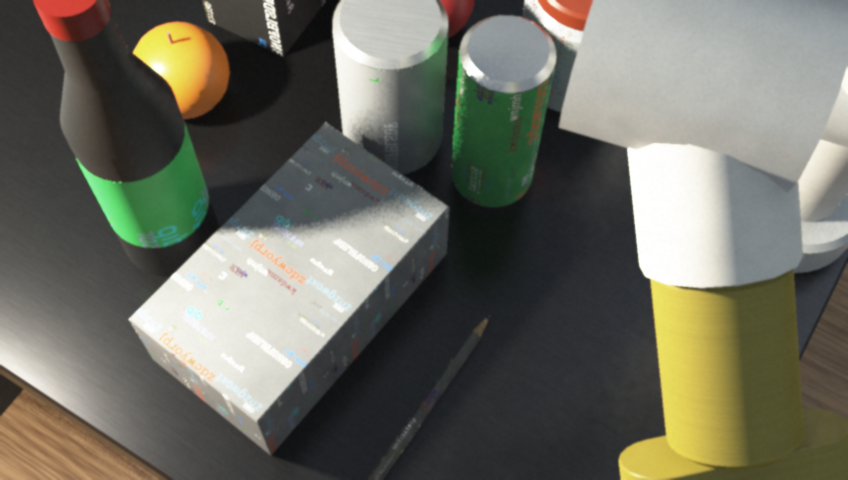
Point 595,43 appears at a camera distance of 12 inches.
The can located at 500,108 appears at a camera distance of 23 inches.
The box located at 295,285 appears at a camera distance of 23 inches.
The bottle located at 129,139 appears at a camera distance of 21 inches.
